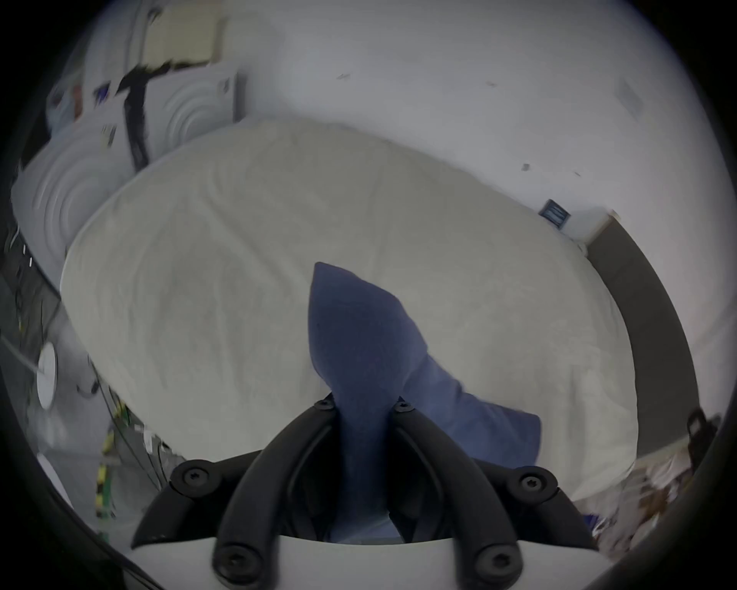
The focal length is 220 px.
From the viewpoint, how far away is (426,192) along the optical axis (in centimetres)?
59.8

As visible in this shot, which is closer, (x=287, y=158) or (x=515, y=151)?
(x=287, y=158)

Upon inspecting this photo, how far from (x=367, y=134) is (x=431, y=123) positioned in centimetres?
31.8

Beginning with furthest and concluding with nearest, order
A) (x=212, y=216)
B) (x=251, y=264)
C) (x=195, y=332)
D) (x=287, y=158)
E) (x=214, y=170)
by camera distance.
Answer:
(x=287, y=158)
(x=214, y=170)
(x=212, y=216)
(x=251, y=264)
(x=195, y=332)

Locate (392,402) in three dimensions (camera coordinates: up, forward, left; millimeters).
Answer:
(-50, 94, -11)

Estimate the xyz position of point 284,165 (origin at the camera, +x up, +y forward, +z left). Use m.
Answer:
(0.368, 0.518, 0.237)

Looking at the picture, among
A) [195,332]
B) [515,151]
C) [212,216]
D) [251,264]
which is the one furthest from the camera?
[515,151]

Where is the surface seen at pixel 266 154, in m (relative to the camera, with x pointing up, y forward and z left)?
(0.451, 0.550, 0.325)

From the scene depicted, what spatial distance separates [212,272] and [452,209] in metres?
0.61

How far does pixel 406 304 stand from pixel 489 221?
48.7 cm

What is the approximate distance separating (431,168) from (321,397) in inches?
35.17

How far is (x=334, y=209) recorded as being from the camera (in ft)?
1.42

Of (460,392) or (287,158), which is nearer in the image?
(460,392)

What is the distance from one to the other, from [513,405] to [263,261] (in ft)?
1.54

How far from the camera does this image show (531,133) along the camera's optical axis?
0.64 metres

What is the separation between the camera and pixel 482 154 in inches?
32.08

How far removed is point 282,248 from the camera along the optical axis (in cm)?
34.4

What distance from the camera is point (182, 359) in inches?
8.37

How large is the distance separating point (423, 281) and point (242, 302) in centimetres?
29.4

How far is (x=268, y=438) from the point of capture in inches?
7.73

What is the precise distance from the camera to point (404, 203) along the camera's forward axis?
0.52 meters

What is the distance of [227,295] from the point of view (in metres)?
0.28

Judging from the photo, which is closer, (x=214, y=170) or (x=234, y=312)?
(x=234, y=312)
